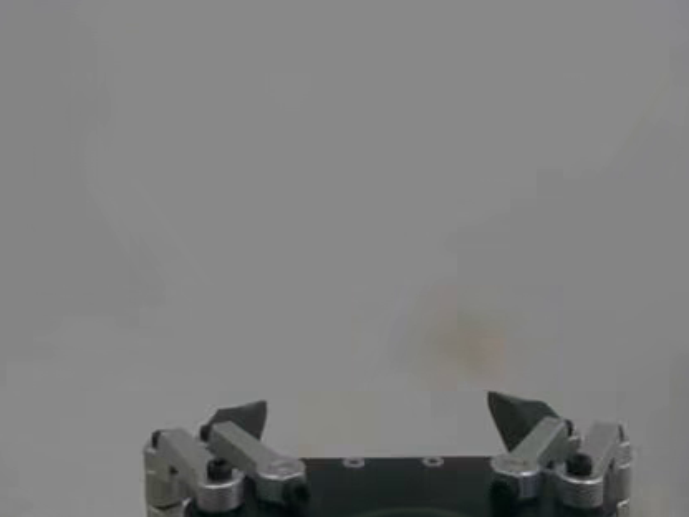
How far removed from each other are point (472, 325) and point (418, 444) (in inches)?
5.83

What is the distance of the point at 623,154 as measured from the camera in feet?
2.015

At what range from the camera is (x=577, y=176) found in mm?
615

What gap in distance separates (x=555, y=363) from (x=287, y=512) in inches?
21.11

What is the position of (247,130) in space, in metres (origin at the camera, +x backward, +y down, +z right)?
(-0.623, -0.143, -0.108)

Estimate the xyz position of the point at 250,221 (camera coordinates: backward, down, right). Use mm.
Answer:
(-621, -41, -104)

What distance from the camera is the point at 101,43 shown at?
24.72 inches

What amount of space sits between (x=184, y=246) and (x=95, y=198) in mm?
115

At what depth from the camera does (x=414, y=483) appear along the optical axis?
0.152m

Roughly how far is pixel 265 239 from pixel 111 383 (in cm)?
24.0

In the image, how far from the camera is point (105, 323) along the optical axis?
2.048 ft

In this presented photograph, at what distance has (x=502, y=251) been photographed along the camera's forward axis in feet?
2.015

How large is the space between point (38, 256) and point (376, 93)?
1.388ft

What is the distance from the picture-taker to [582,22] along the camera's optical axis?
2.023ft

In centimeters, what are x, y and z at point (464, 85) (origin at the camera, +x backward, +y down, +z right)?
(-61.8, -19.3, 13.5)

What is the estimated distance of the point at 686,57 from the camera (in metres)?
0.615

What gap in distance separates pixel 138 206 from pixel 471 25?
1.393 feet

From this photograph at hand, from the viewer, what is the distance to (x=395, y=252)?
61.7 centimetres
